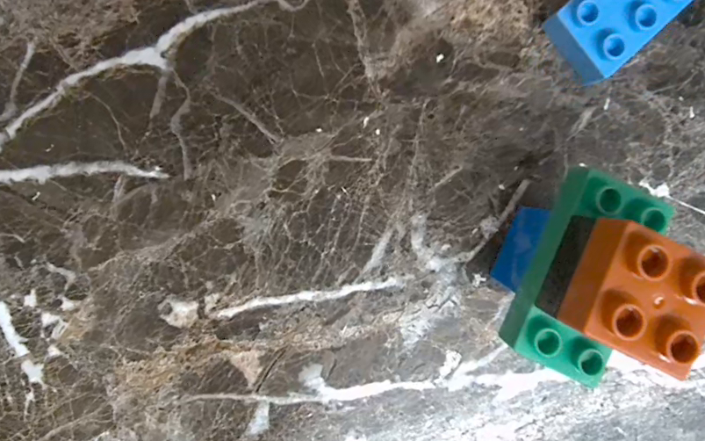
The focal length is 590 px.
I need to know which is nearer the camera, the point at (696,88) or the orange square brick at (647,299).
The orange square brick at (647,299)

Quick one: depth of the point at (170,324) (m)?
About 0.255 metres

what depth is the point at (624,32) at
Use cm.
About 22.9 centimetres

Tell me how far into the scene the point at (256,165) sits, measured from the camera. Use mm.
About 251 millimetres

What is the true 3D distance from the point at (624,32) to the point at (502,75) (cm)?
About 4.8 centimetres

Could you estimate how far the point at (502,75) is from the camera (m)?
About 0.251 metres

